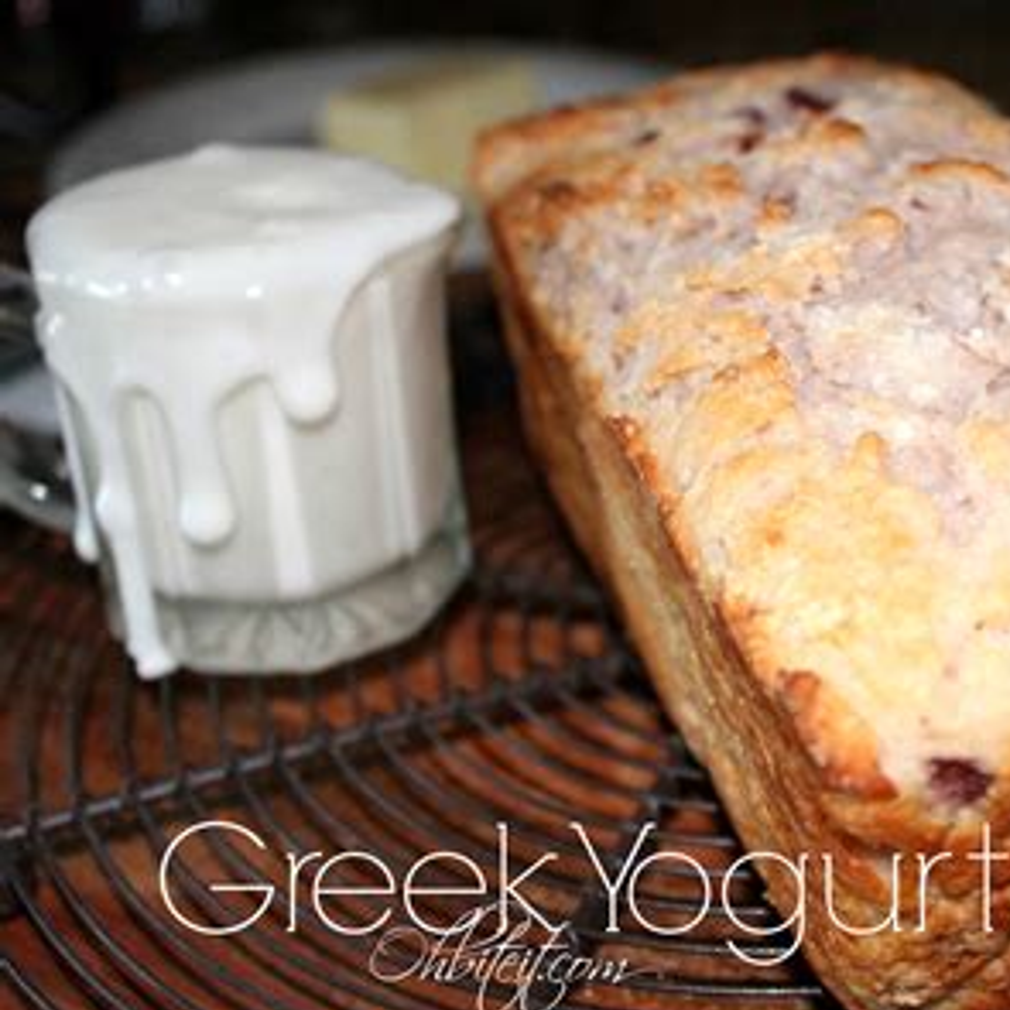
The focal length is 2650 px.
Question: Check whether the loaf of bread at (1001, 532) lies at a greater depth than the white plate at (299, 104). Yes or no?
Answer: No

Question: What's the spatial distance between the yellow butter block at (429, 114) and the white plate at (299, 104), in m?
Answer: About 0.095 m

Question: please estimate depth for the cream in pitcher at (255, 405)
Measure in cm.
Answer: About 52.7 cm

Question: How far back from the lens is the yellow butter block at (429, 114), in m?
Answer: About 0.753 m

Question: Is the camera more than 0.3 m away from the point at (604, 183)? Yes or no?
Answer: Yes

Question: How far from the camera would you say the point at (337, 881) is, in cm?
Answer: About 50.4 cm

